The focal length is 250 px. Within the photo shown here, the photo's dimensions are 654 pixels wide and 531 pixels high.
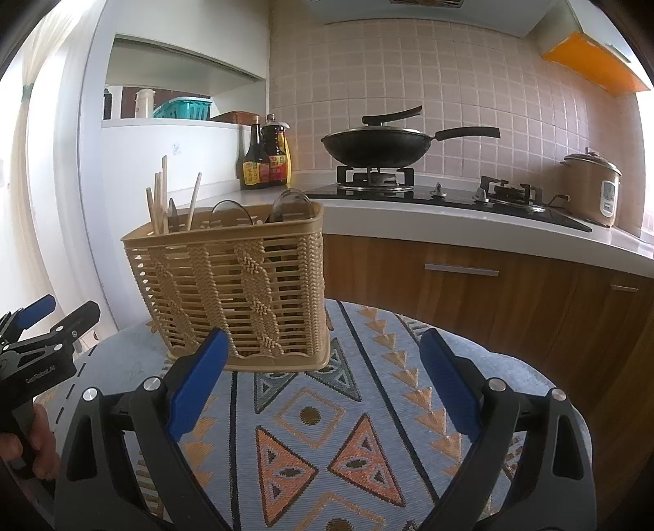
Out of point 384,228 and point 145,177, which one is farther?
point 145,177

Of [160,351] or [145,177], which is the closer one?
[160,351]

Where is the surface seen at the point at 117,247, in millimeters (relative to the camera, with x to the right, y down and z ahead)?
(-456, -40, 424)

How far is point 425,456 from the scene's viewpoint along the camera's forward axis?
4.89 inches

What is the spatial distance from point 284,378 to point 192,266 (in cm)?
12.3

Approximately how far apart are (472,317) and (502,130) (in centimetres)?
75.6

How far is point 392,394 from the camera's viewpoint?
0.593 feet

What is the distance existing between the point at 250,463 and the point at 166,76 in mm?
1052

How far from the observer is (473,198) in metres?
0.463

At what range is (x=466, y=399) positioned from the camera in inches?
2.48

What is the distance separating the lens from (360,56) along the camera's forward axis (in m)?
0.730

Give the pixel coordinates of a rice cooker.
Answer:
(593,188)

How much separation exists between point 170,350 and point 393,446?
0.239 metres

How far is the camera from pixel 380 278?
0.456 metres

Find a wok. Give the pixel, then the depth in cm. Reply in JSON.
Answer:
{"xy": [376, 147], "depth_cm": 54.1}

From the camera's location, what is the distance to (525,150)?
0.659 meters

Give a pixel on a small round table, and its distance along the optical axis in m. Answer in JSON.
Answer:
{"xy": [394, 342], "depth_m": 0.241}

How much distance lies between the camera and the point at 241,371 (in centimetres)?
21.4

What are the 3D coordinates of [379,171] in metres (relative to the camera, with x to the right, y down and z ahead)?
(0.153, -0.257, 0.647)

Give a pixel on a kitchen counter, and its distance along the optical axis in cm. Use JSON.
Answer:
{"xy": [450, 221], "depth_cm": 36.5}
